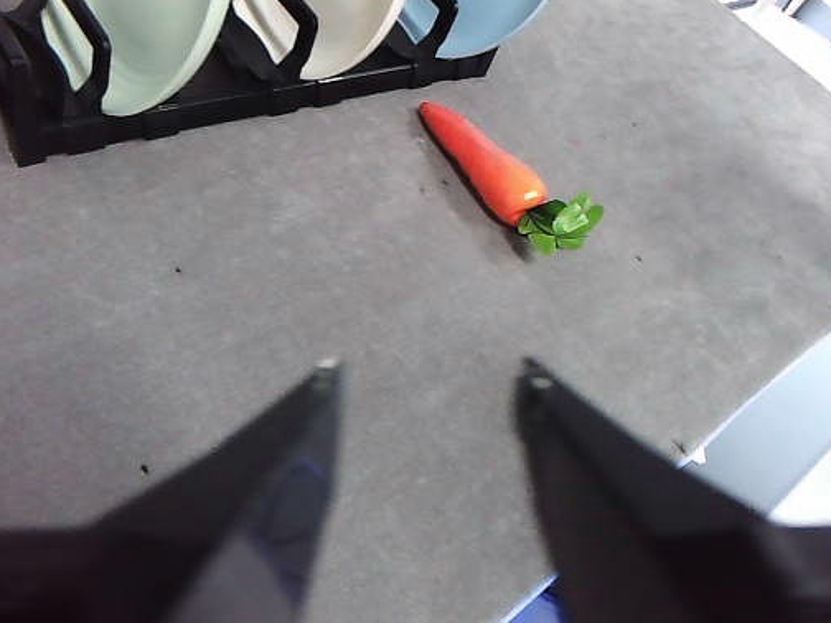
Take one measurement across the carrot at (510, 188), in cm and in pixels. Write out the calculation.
Physical span ≈ 13.8 cm
Edge pixels: (439, 142), (584, 236)
Span in pixels = sqrt((584 - 439)^2 + (236 - 142)^2) = 173 px
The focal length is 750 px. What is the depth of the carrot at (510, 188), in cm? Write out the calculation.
Depth = focal length * physical span / span in pixels = 750 * 13.8 / 173 = 59.8 cm
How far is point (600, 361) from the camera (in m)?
0.511
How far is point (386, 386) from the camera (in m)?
0.436
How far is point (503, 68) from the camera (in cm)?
71.6
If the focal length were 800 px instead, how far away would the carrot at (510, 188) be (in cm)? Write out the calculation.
Depth = focal length * physical span / span in pixels = 800 * 13.8 / 173 = 63.8 cm
